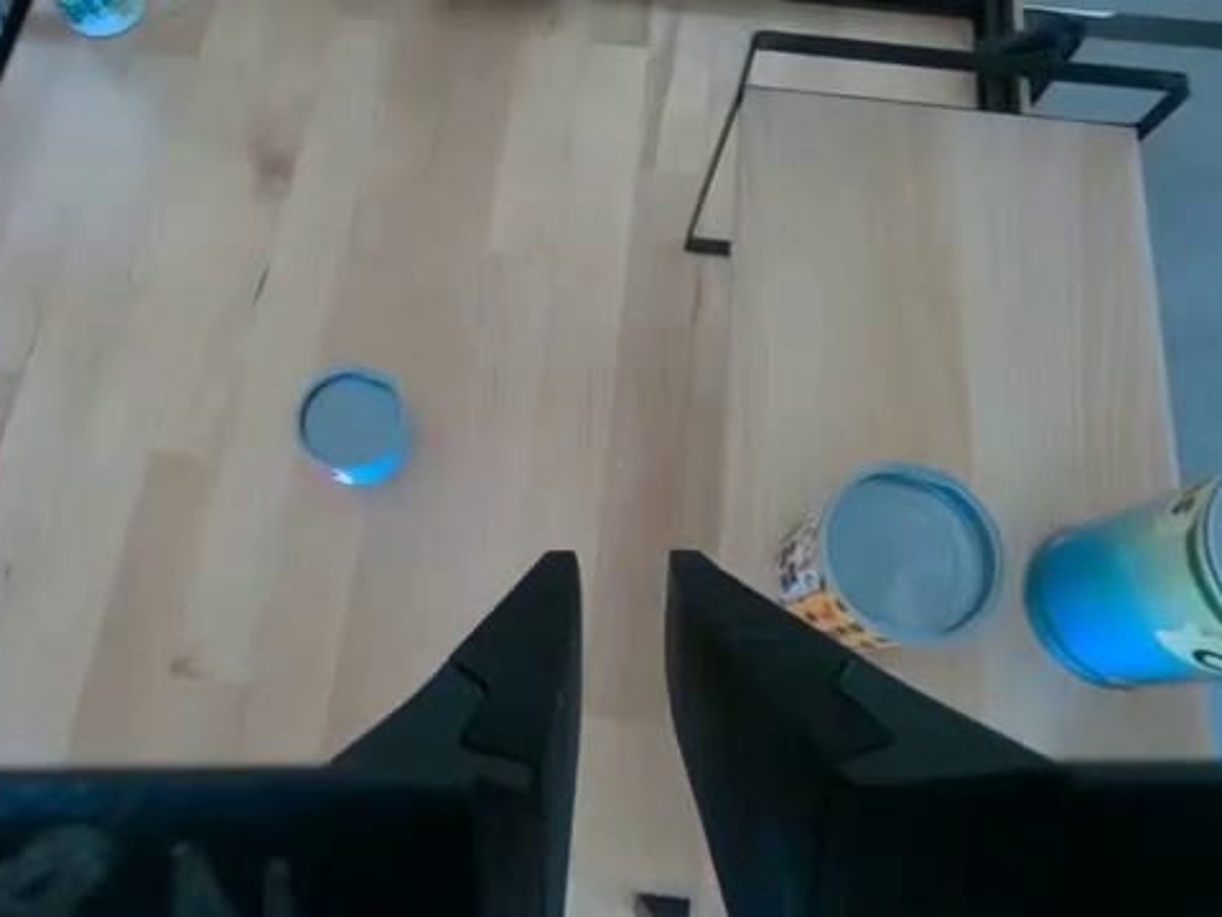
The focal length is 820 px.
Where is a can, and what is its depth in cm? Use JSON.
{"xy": [887, 559], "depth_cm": 28.9}
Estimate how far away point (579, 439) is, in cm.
51.6
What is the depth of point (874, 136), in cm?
40.5
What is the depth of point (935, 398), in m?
0.36
